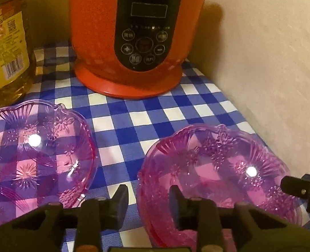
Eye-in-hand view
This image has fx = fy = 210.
**How far away does the red electric pressure cooker located at (135, 28) sit from the point where this was shot in cm? Number only.**
24.5

**How far into the scene is the blue-and-white checked cloth located at (126, 127), counting from the camera in cm? Number only.**
29.5

**What distance separates the red electric pressure cooker located at (135, 28) from point (167, 167) in cm? Number only.**
17.0

